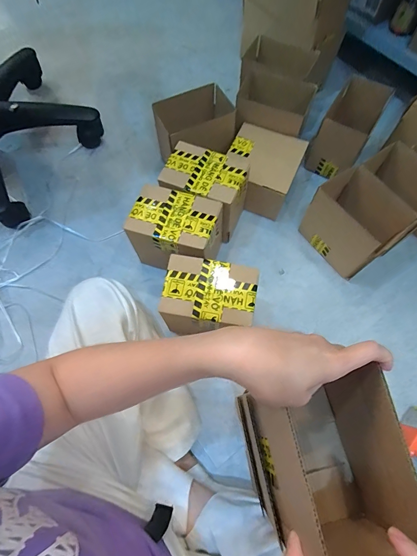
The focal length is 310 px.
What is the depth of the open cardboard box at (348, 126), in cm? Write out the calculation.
Edge pixels: (372, 81), (319, 175)
Actual span ≈ 25.2 cm
Apparent span = sqrt((372 - 319)^2 + (175 - 81)^2) = 108 px
Distance from the camera = focal length * actual span / apparent span = 310 * 25.2 / 108 = 72.3 cm
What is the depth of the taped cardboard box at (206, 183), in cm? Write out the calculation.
Edge pixels: (161, 170), (243, 207)
Actual span ≈ 19.1 cm
Apparent span = sqrt((243 - 161)^2 + (207 - 170)^2) = 90 px
Distance from the camera = focal length * actual span / apparent span = 310 * 19.1 / 90 = 65.8 cm
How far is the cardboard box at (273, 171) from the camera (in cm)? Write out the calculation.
Edge pixels: (276, 132), (249, 211)
Actual span ≈ 19.3 cm
Apparent span = sqrt((276 - 249)^2 + (211 - 132)^2) = 83 px
Distance from the camera = focal length * actual span / apparent span = 310 * 19.3 / 83 = 72.1 cm
